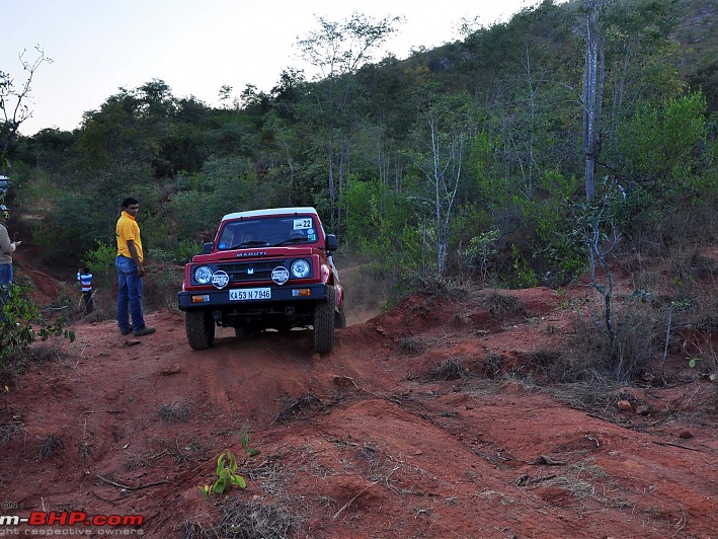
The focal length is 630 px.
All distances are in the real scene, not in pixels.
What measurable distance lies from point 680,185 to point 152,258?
14375mm

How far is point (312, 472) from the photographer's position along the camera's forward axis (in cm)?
385

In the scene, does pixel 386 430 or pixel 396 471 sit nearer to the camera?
pixel 396 471

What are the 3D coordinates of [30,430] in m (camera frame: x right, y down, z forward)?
(-2.54, 1.24, 4.85)

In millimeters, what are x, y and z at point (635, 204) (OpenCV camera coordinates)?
(5437, -1285, 12348)

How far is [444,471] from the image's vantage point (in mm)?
4036

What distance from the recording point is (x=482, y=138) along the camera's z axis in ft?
50.7

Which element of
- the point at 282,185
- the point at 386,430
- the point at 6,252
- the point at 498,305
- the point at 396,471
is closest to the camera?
the point at 396,471

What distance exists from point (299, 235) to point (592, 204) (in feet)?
11.7

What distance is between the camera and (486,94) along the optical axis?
1229 inches

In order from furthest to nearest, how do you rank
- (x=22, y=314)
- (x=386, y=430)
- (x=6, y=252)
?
1. (x=6, y=252)
2. (x=22, y=314)
3. (x=386, y=430)

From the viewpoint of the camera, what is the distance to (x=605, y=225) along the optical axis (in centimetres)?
828

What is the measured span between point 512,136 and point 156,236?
12662 mm

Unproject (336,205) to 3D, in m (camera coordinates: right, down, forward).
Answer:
(-0.74, -2.15, 20.94)

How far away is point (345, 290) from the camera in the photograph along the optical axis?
13531 millimetres

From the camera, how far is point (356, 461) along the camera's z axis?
4031 mm

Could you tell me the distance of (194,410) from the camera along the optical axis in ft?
18.7

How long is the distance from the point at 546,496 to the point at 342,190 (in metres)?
16.8

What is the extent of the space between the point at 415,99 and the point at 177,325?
2283 cm

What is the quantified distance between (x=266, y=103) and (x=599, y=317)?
4225 centimetres

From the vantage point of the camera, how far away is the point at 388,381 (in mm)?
6977

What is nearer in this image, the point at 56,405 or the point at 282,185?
the point at 56,405

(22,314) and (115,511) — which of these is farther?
(22,314)
